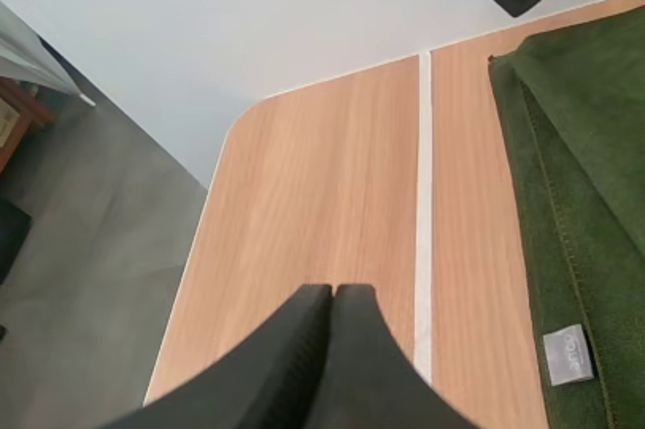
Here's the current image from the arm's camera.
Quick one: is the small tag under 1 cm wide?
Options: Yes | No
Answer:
No
